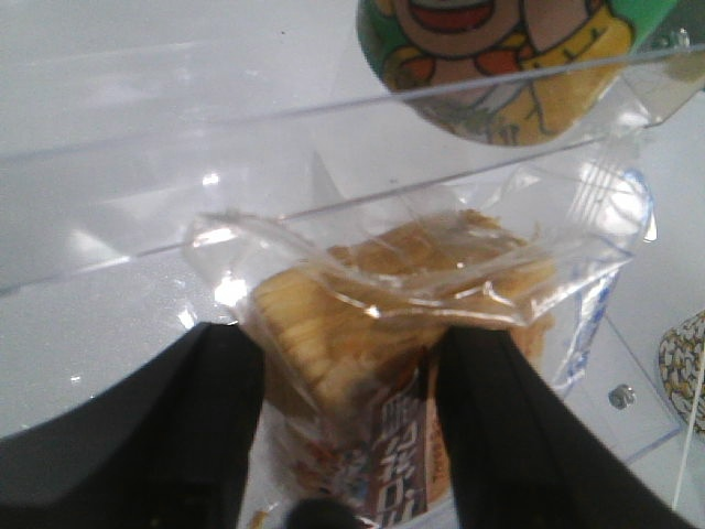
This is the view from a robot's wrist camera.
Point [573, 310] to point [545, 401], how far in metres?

0.061

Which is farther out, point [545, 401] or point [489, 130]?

point [489, 130]

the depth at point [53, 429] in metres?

0.074

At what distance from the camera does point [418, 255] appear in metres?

0.142

